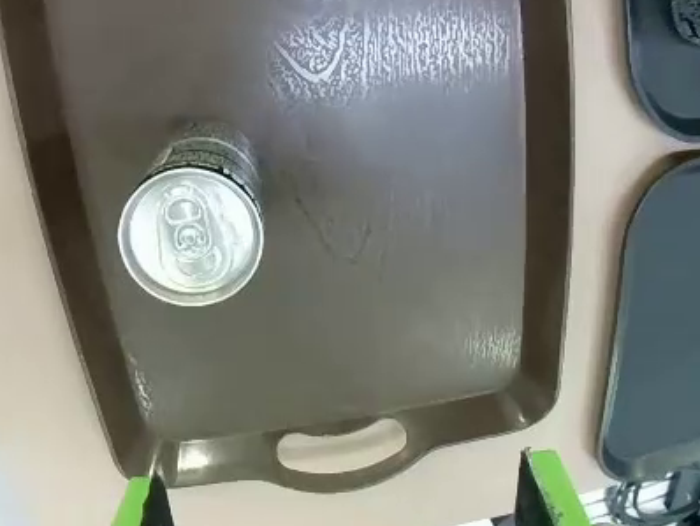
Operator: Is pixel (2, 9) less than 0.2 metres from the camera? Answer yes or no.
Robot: No.
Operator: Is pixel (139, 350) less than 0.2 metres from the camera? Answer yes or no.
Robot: No.
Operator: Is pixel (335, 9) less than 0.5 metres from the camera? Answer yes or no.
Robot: Yes.
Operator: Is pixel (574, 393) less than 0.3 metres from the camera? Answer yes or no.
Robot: No.
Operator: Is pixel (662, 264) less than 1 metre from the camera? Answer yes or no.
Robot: Yes.
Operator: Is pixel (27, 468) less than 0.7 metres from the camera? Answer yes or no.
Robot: Yes.
